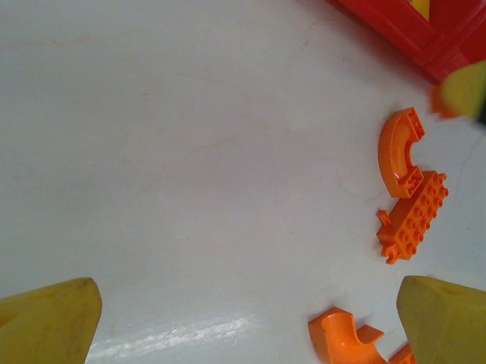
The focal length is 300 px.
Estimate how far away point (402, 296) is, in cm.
9.1
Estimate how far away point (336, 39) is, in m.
0.26
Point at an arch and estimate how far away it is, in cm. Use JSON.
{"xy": [401, 152], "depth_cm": 28.5}
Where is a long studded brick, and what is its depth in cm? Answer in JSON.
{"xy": [412, 218], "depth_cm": 27.8}
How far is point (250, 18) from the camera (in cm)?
21.8
